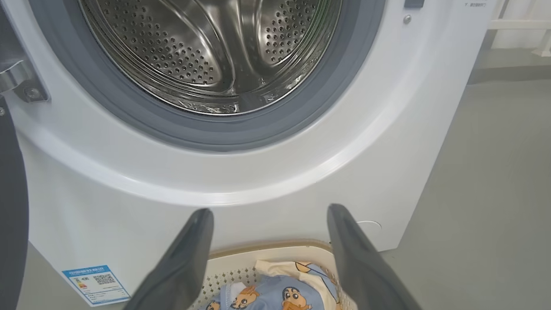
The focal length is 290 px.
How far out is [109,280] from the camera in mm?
452

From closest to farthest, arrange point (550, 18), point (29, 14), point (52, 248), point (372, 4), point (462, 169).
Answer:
point (29, 14) < point (372, 4) < point (52, 248) < point (462, 169) < point (550, 18)

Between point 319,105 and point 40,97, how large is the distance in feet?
0.956

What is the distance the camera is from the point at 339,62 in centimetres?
33.7

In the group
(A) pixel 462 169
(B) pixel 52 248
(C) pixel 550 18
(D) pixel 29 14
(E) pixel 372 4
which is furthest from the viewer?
(C) pixel 550 18

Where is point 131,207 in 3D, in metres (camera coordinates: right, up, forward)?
(-0.183, -0.067, 0.369)

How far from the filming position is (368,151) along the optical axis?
0.394 meters

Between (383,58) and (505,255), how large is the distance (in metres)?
0.519

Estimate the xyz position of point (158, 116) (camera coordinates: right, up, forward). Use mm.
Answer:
(-130, 43, 326)

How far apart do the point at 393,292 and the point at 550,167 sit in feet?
3.370

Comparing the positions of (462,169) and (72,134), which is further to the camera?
(462,169)

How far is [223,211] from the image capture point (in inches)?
16.07

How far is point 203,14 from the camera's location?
317 mm

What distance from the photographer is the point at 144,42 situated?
315mm

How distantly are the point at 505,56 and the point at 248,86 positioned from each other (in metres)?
1.479

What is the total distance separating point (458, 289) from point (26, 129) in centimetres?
68.6

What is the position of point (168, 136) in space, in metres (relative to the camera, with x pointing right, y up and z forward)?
(-0.124, 0.022, 0.338)

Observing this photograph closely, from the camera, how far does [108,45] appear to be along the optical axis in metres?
0.296

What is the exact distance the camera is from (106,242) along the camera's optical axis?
0.399m

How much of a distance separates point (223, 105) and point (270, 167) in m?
0.104

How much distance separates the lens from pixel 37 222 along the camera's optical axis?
356 mm

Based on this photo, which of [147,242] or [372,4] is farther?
[147,242]
